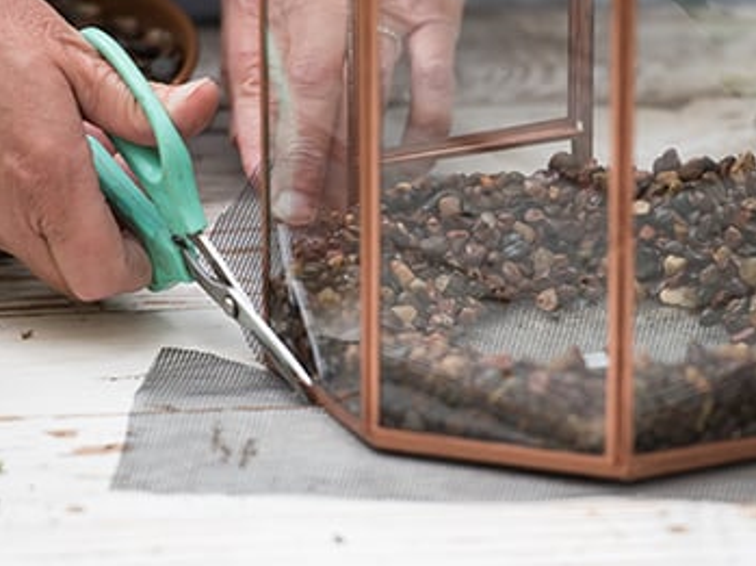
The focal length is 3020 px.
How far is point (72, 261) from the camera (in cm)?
103.1
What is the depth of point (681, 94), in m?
1.05
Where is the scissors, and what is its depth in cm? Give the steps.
Pixel: (174, 211)
Edges: (83, 29), (304, 393)
Apparent span = √((304 - 83)² + (393 - 29)²) = 426 px
Physical span ≈ 14.4 cm
Depth = focal length × physical span / apparent span = 3020 × 14.4 / 426 = 102.1 cm
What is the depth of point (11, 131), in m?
1.01
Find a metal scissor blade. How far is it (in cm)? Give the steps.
Pixel: (243, 311)
Edges: (189, 239), (308, 393)
Apparent span = √((308 - 189)² + (393 - 239)²) = 195 px
Physical span ≈ 6.5 cm
Depth = focal length × physical span / apparent span = 3020 × 6.5 / 195 = 100.7 cm
